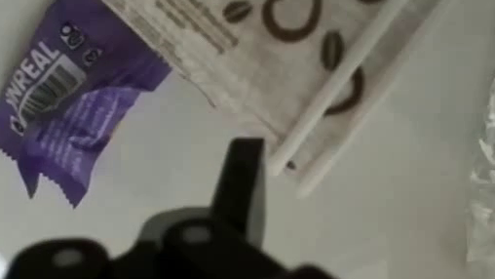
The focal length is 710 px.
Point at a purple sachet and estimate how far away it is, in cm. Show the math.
Pixel: (88, 66)
Endpoints: (19, 63), (114, 128)
Size in pixels = sqrt((114 - 19)**2 + (128 - 63)**2) = 115 px
Actual size ~ 3.9 cm
Depth = focal length * actual size / size in pixels = 710 * 3.9 / 115 = 24.1 cm
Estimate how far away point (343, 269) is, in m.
0.274
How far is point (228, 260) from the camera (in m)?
0.108
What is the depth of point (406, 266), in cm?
27.1
